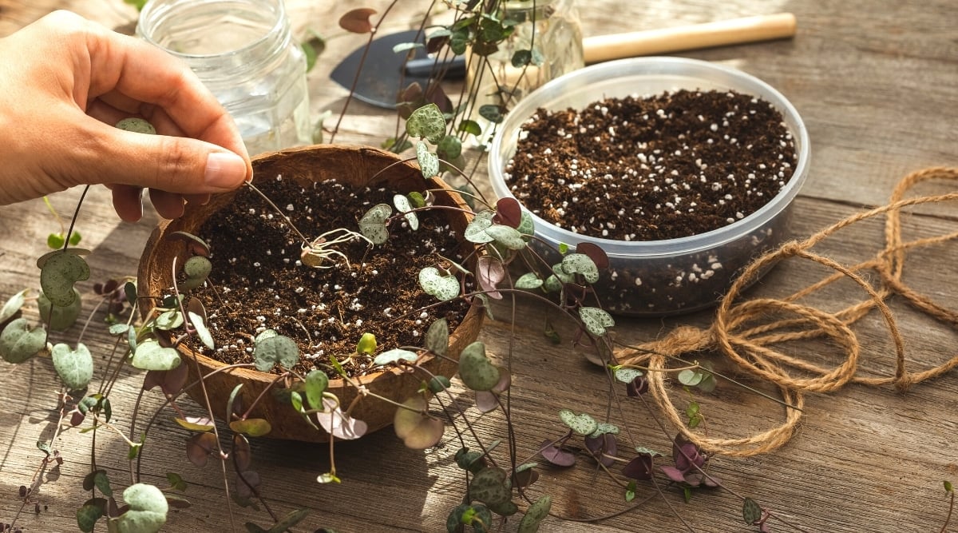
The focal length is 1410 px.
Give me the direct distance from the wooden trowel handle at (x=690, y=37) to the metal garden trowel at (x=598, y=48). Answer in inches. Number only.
1.9
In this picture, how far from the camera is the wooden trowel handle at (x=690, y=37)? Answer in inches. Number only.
29.0
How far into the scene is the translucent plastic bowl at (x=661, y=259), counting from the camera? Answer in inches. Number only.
23.1
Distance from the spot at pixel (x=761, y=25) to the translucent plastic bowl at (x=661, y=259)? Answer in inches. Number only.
8.2
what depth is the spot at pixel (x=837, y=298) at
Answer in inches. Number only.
24.1
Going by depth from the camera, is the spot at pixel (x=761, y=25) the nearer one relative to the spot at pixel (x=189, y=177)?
nope
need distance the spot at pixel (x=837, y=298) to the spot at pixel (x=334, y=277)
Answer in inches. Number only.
8.6
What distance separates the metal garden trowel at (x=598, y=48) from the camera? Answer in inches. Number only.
28.9
